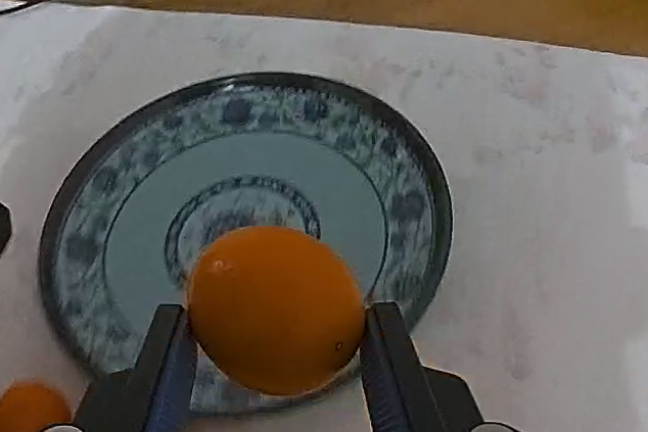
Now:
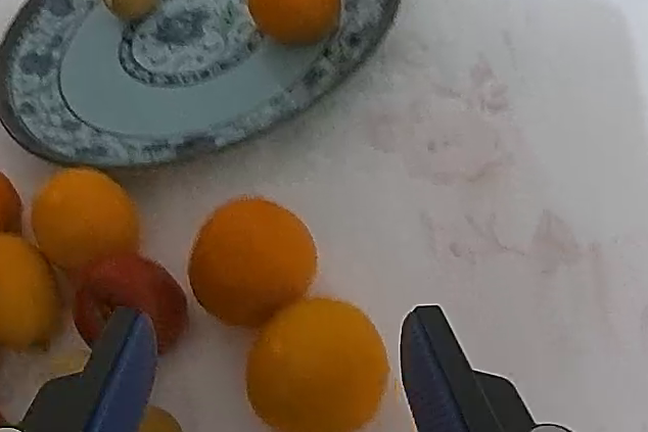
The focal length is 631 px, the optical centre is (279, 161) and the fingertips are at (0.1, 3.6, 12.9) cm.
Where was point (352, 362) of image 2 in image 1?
out of view
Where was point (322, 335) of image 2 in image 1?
out of view
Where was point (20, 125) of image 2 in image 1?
[67, 327]
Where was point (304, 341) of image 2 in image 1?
out of view
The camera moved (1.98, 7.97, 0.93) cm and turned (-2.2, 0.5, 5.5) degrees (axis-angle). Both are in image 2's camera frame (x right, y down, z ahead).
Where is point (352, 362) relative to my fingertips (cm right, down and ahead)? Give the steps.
Same point in image 1: out of view, so can't triangulate
Depth ≈ 13.8 cm
Right of the camera ≈ 1.7 cm
Down from the camera ≈ 4.6 cm
From the fingertips = (right, down, depth) − fingertips = (1.7, 4.6, 13.8) − (0.1, 3.6, 12.9) = (1.6, 1.0, 0.9) cm
Between the fingers? maybe
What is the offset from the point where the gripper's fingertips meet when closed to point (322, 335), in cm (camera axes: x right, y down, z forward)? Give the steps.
Same point in image 1: out of view, so can't triangulate
Depth ≈ 14.1 cm
Right of the camera = (x − centre x) × depth / focal length = (322 − 279) × 14.1 / 631 = 1.0 cm
Down from the camera = (y − centre y) × depth / focal length = (335 − 161) × 14.1 / 631 = 3.9 cm
From the fingertips = (right, down, depth) − fingertips = (1.0, 3.9, 14.1) − (0.1, 3.6, 12.9) = (0.9, 0.3, 1.2) cm
Between the fingers? maybe
